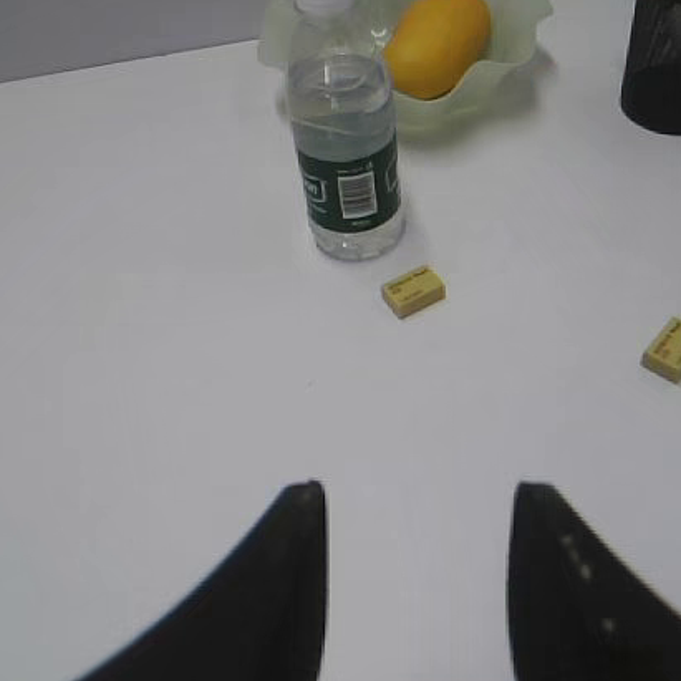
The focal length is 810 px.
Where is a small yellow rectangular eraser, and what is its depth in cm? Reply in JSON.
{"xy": [415, 290], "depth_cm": 46.7}
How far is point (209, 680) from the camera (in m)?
0.07
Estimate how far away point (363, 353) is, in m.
0.45
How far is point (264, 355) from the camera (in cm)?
45.5
